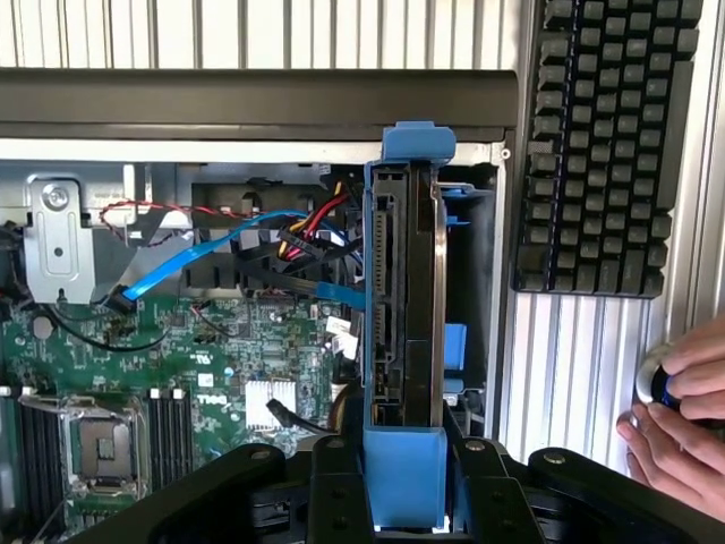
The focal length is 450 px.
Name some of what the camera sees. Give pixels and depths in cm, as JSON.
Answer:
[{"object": "keyboard", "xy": [600, 136], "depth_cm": 34.8}, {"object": "disk", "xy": [402, 283], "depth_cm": 11.6}]

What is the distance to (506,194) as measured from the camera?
224mm

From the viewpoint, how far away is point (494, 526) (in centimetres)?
7.3

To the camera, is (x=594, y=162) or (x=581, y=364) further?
(x=581, y=364)

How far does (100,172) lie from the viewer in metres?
0.299

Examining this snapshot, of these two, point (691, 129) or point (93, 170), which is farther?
point (691, 129)

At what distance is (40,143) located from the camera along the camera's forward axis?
0.229m

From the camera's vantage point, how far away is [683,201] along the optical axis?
38.8cm

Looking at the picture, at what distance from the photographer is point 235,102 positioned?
0.222 meters

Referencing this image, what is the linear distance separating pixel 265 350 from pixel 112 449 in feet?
0.575

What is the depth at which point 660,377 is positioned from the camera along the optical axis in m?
0.386

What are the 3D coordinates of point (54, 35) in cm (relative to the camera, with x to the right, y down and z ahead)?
(-27.2, -21.4, 39.0)

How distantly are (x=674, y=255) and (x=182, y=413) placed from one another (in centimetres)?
46.5

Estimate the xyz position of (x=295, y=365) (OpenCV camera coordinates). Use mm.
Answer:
(-59, 79, 396)

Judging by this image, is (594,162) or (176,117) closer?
(176,117)

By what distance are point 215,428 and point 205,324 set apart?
97mm

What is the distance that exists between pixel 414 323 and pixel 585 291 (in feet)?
1.002

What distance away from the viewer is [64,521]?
1.378 feet
